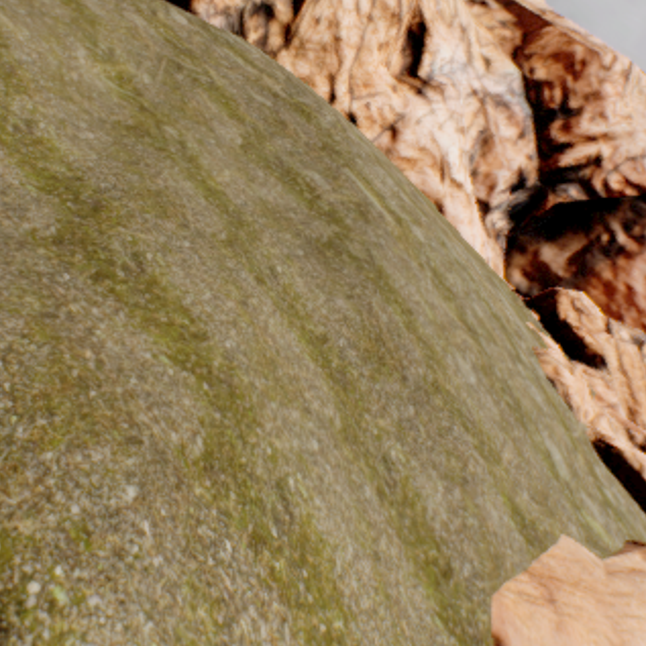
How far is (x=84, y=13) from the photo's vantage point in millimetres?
13056

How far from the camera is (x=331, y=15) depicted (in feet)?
76.0

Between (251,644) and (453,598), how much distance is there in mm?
4288

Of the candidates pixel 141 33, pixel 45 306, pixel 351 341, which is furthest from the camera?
pixel 141 33

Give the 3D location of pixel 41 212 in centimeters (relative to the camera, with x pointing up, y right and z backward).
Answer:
(131, -332, -737)

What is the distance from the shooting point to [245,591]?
5350 mm

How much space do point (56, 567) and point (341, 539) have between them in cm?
330

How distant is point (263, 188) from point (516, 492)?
7.00 m

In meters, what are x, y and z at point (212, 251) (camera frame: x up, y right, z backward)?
(1.05, -1.59, -9.18)

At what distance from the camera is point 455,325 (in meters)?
14.3

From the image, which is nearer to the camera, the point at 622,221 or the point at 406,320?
the point at 406,320

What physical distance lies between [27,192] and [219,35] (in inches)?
537

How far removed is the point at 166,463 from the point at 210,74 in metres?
12.6

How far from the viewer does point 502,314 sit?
18.8 metres

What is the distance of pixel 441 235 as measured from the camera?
1846 centimetres

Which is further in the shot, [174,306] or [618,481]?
[618,481]

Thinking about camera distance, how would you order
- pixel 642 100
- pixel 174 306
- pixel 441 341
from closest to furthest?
pixel 174 306 < pixel 441 341 < pixel 642 100

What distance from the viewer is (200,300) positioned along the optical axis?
7912 millimetres

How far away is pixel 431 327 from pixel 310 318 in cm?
371

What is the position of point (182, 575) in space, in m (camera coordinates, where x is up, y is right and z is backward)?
(-1.74, -1.01, -4.92)

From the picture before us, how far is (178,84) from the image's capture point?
13.8 meters

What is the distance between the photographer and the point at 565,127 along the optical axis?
35.0 m

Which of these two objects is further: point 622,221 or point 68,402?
point 622,221
